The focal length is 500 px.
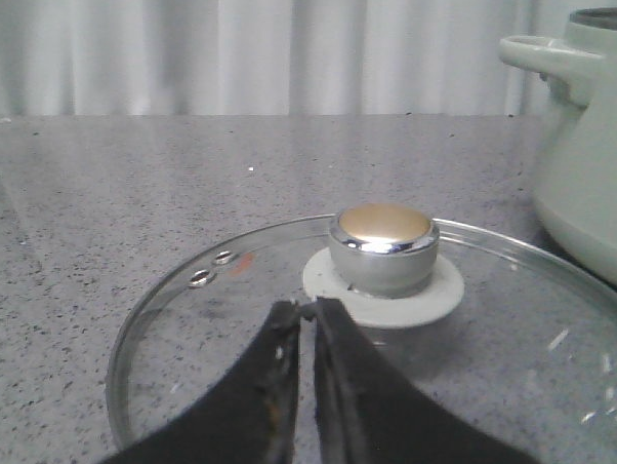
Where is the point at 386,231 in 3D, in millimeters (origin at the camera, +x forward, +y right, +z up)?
(210, 33, 0)

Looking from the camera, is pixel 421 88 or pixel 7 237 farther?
pixel 421 88

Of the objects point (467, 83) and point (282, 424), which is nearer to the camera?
point (282, 424)

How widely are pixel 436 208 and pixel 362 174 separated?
0.092m

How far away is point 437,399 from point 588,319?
10.2 centimetres

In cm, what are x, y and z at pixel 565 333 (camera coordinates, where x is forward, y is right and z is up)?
(24.7, 12.3, -4.8)

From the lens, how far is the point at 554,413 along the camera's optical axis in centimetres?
20.4

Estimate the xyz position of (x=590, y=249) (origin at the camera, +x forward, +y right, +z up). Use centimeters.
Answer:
(25.8, 14.2, -0.9)

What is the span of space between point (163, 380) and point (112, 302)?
0.240 feet

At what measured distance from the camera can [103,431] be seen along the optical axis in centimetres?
19.9

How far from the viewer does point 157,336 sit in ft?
0.820

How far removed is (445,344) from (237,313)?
4.13 inches

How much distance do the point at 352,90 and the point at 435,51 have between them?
110 mm

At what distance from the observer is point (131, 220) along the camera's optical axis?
370 mm

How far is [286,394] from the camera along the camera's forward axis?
8.4 cm

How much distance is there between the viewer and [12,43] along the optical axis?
621 millimetres

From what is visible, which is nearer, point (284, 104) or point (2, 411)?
point (2, 411)

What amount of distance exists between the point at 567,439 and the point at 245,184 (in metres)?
0.307

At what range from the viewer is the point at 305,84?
2.101 ft

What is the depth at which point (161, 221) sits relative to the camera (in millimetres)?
367

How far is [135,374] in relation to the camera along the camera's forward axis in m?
0.227

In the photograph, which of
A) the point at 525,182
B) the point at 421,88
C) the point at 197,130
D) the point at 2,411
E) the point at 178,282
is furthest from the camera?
the point at 421,88

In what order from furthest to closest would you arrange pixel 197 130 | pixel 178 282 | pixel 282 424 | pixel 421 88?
pixel 421 88
pixel 197 130
pixel 178 282
pixel 282 424
